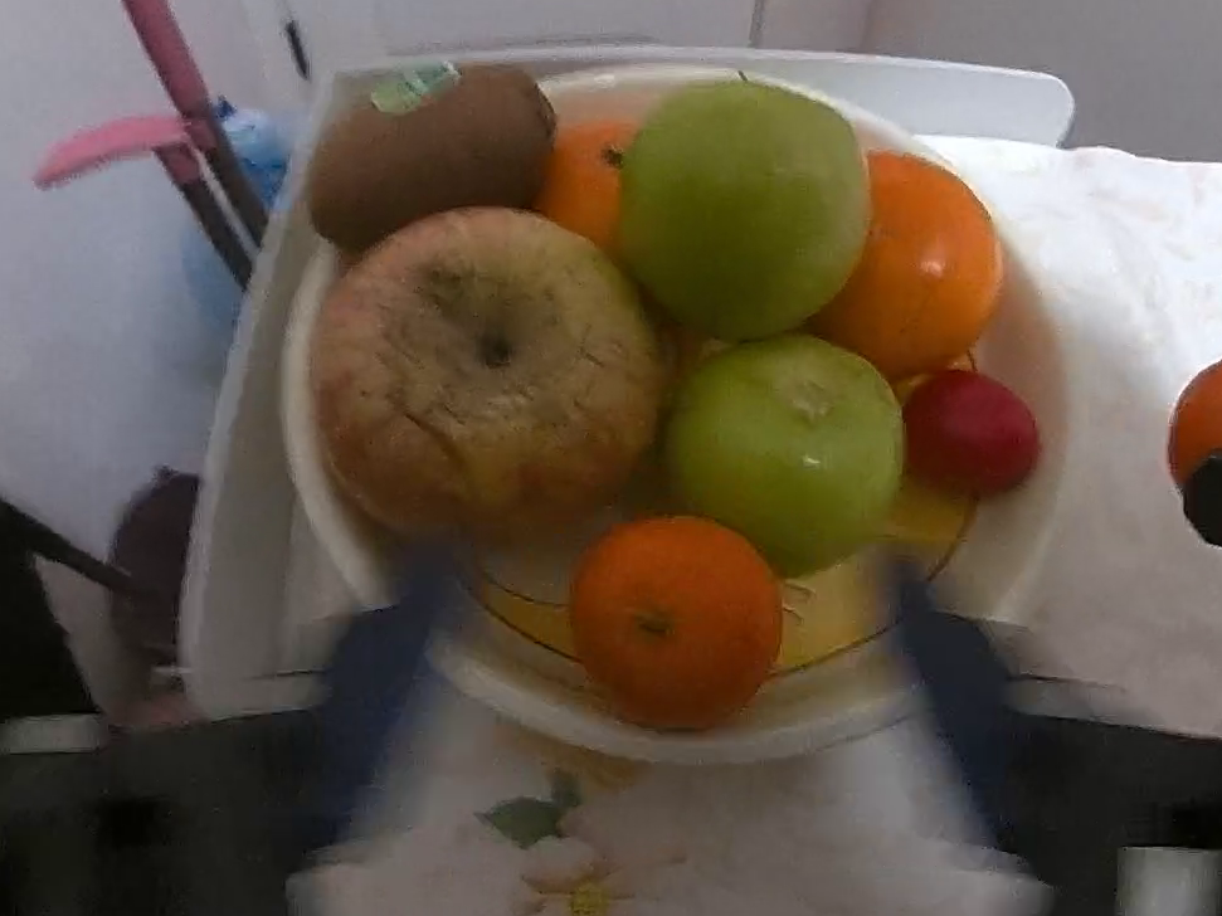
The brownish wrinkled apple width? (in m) 0.067 metres
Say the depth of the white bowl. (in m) 0.138 metres
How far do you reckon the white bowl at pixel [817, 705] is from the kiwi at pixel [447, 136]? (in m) 0.142 metres
